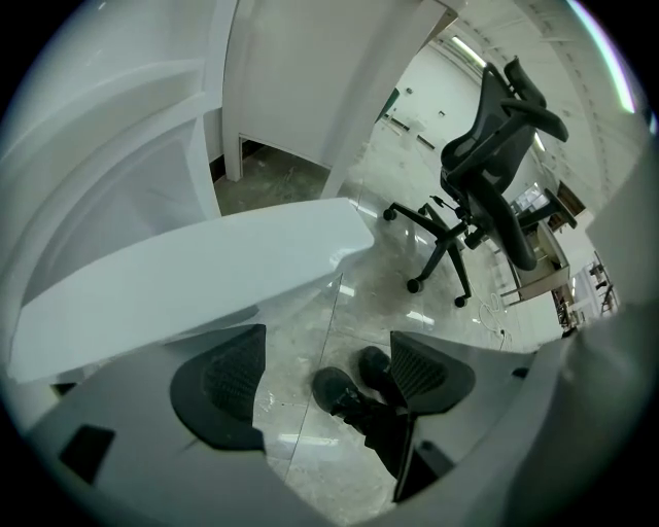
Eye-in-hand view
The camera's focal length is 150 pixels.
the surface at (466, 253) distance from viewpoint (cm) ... 107.2
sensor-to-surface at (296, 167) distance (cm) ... 72.3
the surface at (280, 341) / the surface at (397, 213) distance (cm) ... 87.6
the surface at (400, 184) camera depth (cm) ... 110.5
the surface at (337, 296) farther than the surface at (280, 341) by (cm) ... 11.7
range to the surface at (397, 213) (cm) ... 86.3
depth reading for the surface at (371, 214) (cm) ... 75.7
